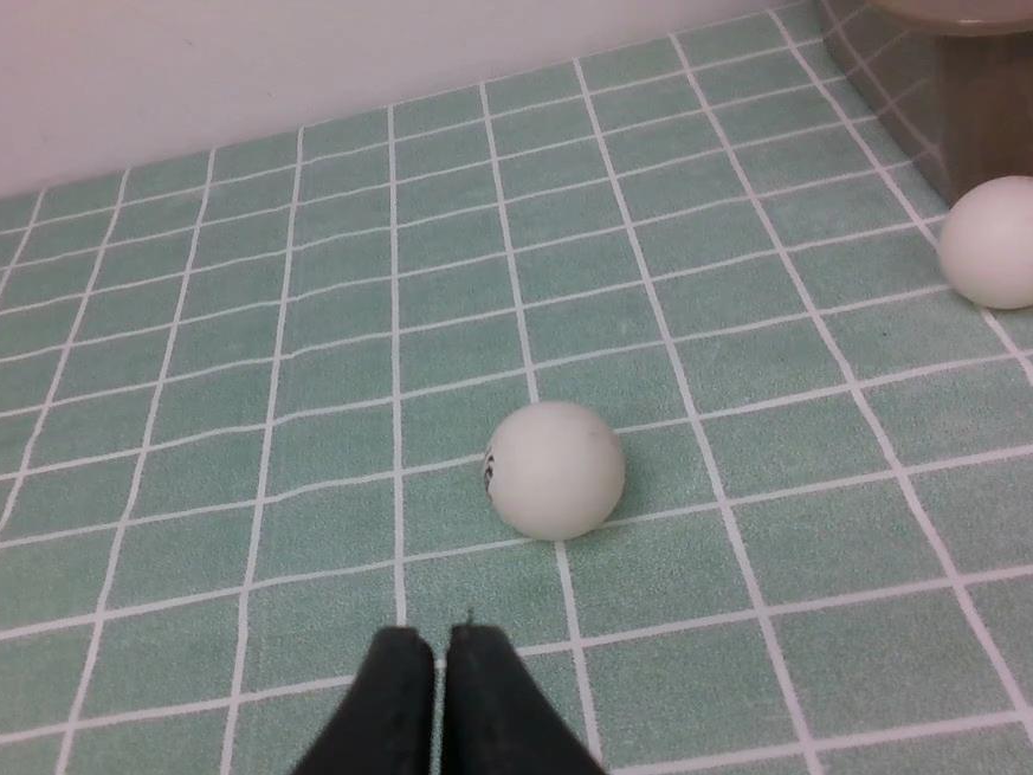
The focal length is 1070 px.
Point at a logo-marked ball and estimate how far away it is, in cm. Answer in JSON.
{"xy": [553, 470], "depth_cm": 29.1}
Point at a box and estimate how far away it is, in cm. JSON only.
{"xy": [1012, 129], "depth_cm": 32.9}
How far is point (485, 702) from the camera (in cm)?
9.6
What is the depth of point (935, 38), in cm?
32.1
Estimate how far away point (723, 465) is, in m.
0.31
